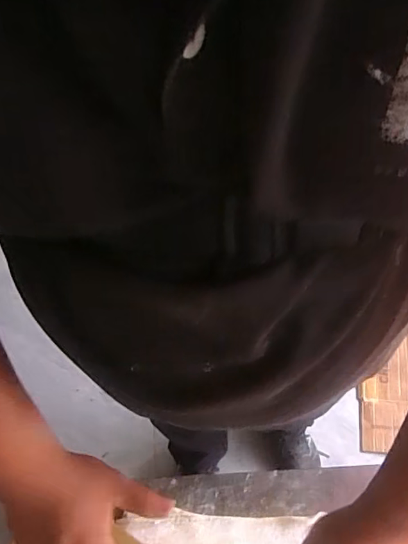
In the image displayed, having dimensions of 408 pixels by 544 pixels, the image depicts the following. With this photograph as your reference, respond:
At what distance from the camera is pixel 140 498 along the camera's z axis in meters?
0.403

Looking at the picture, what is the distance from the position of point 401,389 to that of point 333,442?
0.245 m

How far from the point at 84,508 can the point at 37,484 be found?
0.041 m

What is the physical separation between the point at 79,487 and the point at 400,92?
0.344m

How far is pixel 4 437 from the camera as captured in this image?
0.368 metres

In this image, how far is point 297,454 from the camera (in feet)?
3.888

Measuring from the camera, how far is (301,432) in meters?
1.177

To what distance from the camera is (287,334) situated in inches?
11.76

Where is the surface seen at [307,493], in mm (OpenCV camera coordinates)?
(108, 233, 475)

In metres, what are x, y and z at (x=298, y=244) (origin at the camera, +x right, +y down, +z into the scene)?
(0.051, -0.010, 0.273)

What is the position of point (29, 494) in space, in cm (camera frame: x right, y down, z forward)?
(-13.2, 17.1, 36.1)

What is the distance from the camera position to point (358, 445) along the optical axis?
1.238 metres

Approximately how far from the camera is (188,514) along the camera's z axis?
0.458 m

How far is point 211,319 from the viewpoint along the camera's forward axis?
28.4 centimetres

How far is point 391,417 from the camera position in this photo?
125.1 cm
